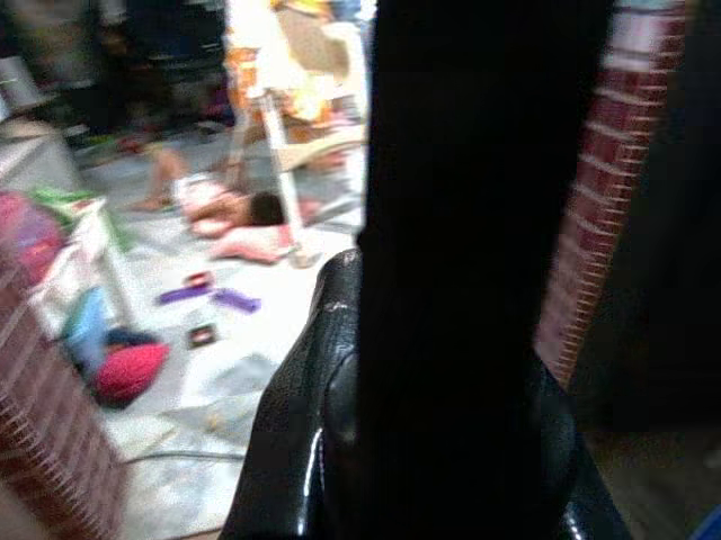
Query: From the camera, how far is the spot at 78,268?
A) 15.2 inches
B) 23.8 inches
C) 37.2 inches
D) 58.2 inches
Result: C) 37.2 inches
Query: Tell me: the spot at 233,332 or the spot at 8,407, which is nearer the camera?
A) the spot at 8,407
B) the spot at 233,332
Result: A) the spot at 8,407
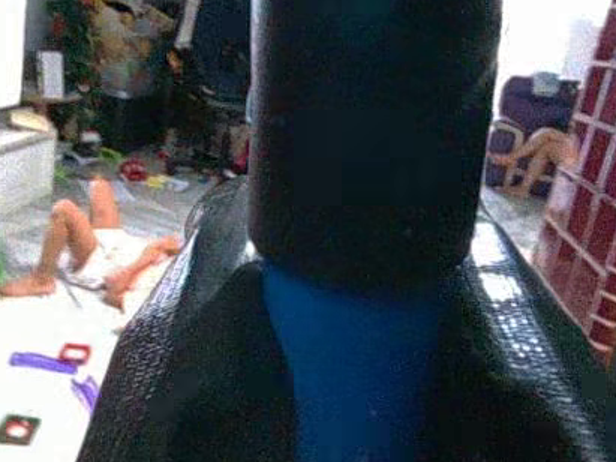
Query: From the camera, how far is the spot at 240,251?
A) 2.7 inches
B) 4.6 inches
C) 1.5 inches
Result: A) 2.7 inches
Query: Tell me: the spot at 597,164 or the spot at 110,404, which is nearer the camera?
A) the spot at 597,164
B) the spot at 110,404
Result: B) the spot at 110,404
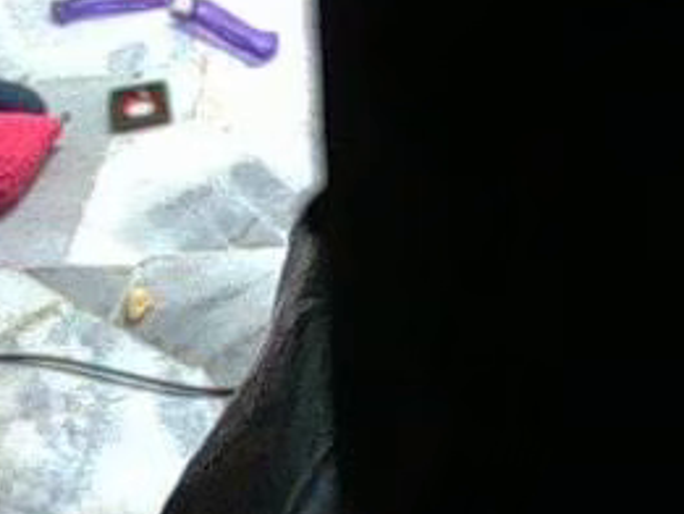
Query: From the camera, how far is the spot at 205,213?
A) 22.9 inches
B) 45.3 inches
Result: B) 45.3 inches
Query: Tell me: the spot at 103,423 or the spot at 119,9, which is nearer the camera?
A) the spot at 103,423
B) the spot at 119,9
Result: A) the spot at 103,423
